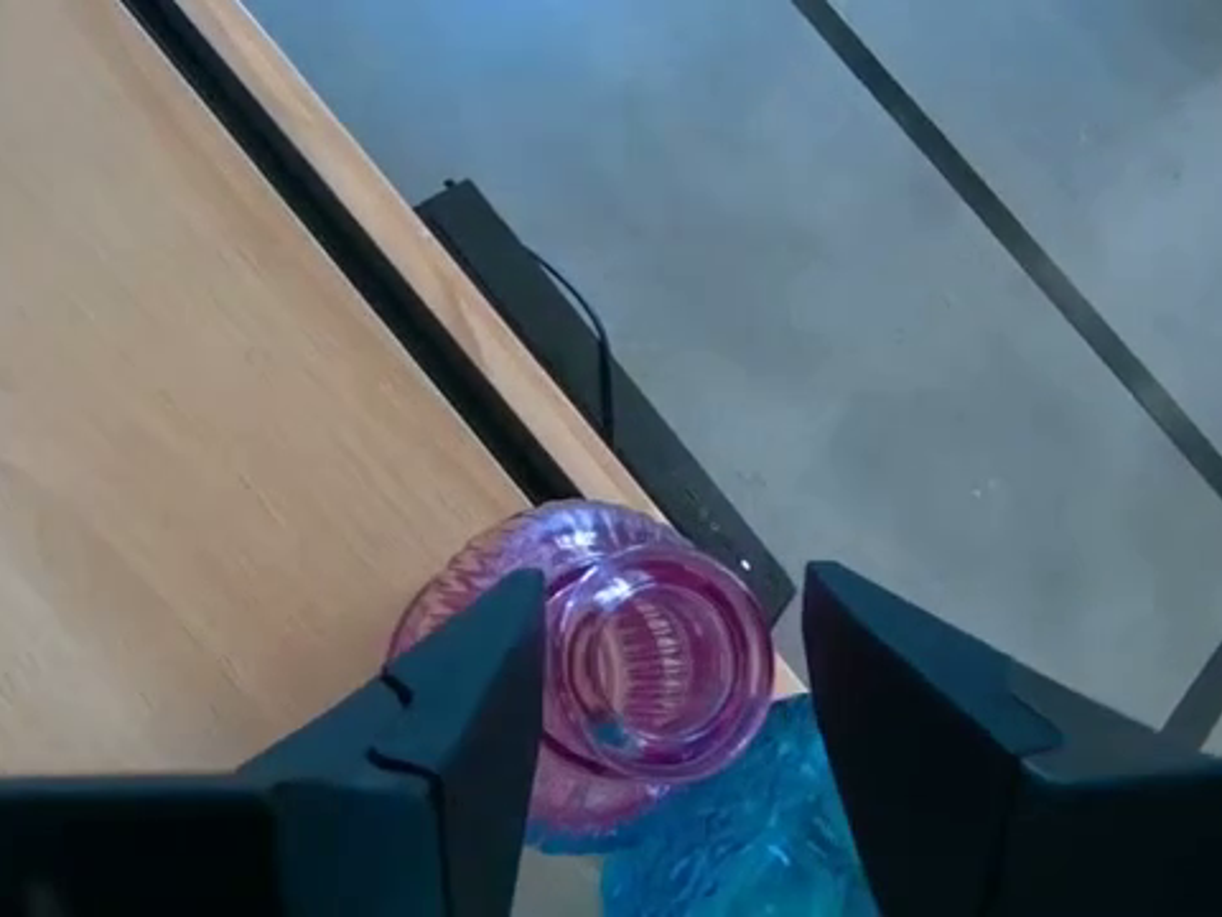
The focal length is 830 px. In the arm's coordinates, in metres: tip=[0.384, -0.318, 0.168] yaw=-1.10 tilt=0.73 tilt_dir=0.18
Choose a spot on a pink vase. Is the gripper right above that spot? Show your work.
Pink vase: pixel (589, 668)
Going straight down, the gripper lands at: (661, 608)
Offset right in the image ≈ -0.009 m
Offset up in the image ≈ -0.008 m
Image right, in the arm's axes = (cos(yaw), sin(yaw)) = (cos(-1.10), sin(-1.10)) = (0.454, -0.891)
Image up, in the arm's axes = (-sin(yaw), cos(yaw)) = (0.891, 0.454)
Move = offset right × image right + offset up × image up = -0.009 × (0.454, -0.891) + (-0.008) × (0.891, 0.454) = (-0.011, 0.004) m
New position = tip + move = (0.384, -0.318) + (-0.011, 0.004) = (0.373, -0.314) m
Distance to move = √((-0.011)² + 0.004²) = 0.012 m
Lined up (within 0.02 m)? 0.012 < 0.02, so yes
